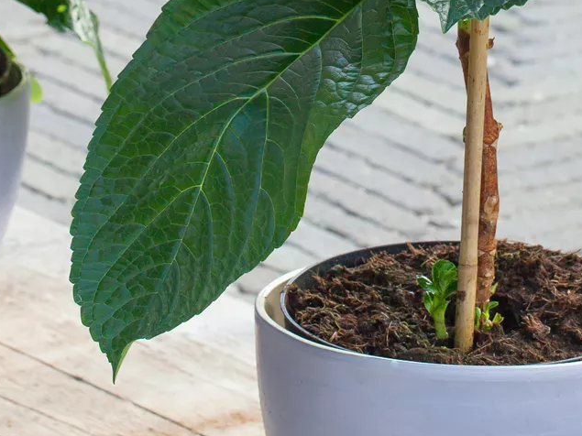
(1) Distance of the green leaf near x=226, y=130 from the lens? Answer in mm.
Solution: The green leaf near x=226, y=130 sits about 1145 millimeters away.
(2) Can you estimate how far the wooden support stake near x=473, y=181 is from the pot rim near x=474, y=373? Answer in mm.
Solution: I get 85 millimeters.
